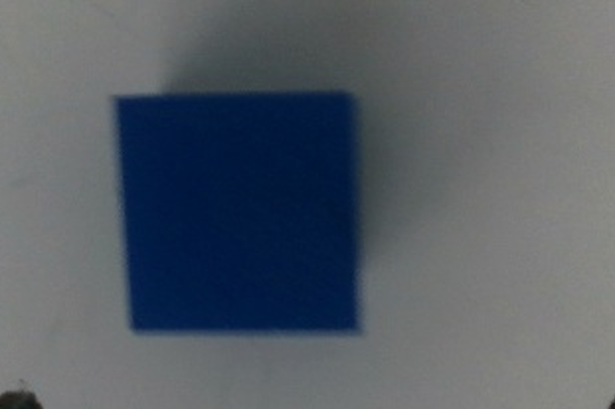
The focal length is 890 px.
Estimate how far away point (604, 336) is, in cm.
23.4
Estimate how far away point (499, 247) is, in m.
0.232
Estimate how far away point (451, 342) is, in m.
0.237
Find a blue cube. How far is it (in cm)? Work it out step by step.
Position in the image: (238, 159)
Edges: (237, 95), (237, 330)
Size in the image = 330 - 95 = 235 px
Real size: about 4.9 cm
Distance = focal length * real size / size in the image = 890 * 4.9 / 235 = 18.6 cm
